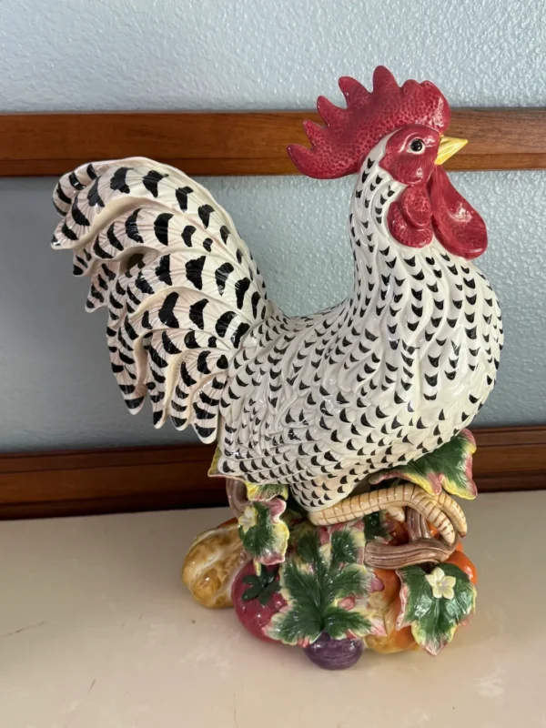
Hey, how wide's the ceramic rooster figurine at [317, 362] (centimetres)? Tell me briefly.
Approximately 30.0 cm.
